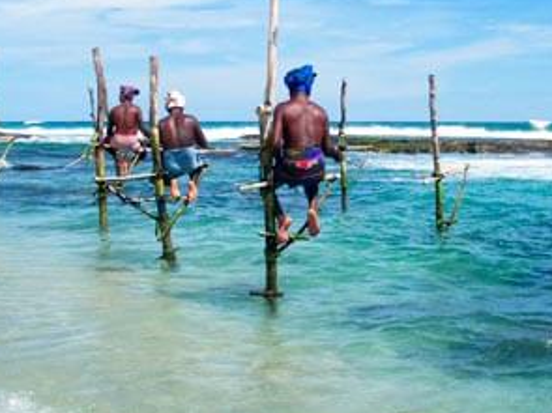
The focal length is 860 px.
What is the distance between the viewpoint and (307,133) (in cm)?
940

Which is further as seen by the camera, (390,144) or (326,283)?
(390,144)

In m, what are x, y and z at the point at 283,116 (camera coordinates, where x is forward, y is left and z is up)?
(9.36, -0.09, 0.97)

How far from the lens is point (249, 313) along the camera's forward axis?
10.6 m

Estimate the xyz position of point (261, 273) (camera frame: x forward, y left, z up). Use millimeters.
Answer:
(13590, 225, -1054)

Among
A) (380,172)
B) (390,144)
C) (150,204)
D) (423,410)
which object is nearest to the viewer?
(423,410)

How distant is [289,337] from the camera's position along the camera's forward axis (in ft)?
30.7

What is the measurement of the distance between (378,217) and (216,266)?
8940 mm

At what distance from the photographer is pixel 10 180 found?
33875mm

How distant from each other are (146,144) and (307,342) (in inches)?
258

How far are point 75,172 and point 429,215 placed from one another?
794 inches

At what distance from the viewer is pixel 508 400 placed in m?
7.13

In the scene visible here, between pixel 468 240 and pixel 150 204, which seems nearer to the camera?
pixel 468 240

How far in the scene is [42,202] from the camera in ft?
84.4

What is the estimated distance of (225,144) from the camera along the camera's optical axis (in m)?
66.0

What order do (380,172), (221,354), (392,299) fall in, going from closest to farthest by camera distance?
(221,354), (392,299), (380,172)

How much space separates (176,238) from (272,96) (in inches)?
351

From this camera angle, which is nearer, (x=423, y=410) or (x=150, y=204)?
(x=423, y=410)

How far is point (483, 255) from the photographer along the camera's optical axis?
15.7 m

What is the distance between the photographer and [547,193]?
2861 centimetres

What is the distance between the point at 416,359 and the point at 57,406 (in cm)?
350

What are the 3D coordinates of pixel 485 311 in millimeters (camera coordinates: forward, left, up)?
(10883, -2680, -1341)

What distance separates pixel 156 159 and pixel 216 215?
9622 millimetres
